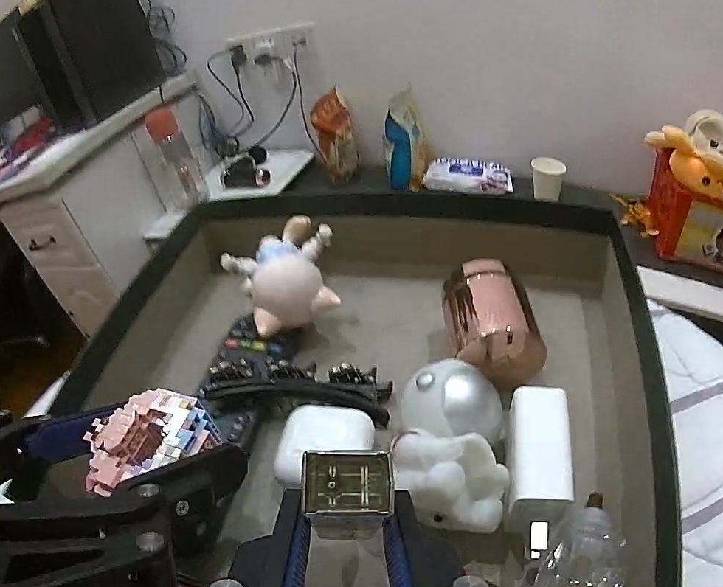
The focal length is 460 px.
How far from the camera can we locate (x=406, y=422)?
17.4cm

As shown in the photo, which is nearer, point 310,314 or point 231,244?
point 310,314

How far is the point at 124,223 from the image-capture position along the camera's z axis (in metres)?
0.96

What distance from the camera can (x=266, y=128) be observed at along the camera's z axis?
115.9cm

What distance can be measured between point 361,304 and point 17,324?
5.657 ft

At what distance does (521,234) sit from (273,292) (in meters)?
0.15

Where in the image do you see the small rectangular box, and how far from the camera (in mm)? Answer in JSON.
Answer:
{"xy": [350, 486], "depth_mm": 99}

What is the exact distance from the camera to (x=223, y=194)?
41.59 inches

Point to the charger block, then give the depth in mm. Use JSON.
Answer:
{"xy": [541, 450], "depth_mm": 152}

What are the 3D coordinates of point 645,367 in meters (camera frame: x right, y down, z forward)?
(0.123, 0.026, 0.168)

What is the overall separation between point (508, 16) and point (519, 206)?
31.03 inches

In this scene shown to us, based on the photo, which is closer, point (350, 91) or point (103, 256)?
point (103, 256)

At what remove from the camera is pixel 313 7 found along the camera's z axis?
907 millimetres

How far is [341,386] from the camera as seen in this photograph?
0.711 feet

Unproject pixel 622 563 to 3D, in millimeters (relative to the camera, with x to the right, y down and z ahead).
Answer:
(90, 84, 114)

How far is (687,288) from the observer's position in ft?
2.26

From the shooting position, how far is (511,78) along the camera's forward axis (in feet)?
2.90

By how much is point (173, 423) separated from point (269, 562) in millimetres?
90

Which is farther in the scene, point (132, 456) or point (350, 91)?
point (350, 91)

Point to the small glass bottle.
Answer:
(580, 562)
